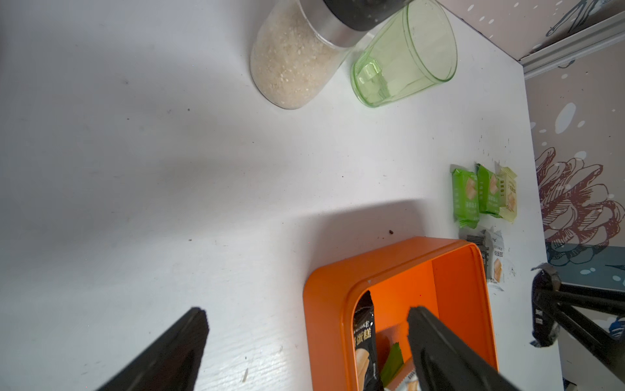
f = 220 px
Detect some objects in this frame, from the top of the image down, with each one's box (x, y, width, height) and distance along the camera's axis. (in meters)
- green snack packet: [476, 164, 24, 54]; 0.351 m
- yellow snack packet: [498, 167, 19, 56]; 0.378 m
- green snack packet: [452, 168, 27, 60]; 0.311 m
- orange plastic box: [303, 237, 195, 154]; 0.262 m
- black snack packet: [353, 291, 30, 100]; 0.176 m
- green snack packet: [380, 343, 24, 44]; 0.213 m

